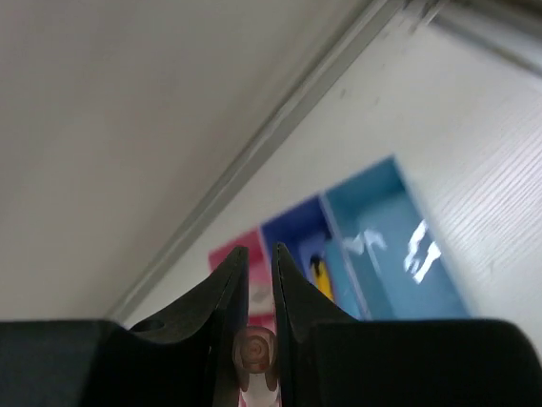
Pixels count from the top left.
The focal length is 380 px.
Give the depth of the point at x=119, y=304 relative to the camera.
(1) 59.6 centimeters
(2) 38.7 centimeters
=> (1) 59.6 centimeters
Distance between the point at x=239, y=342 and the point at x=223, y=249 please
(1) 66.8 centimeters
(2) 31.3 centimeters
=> (2) 31.3 centimeters
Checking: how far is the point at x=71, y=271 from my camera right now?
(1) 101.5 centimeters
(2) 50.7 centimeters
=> (2) 50.7 centimeters
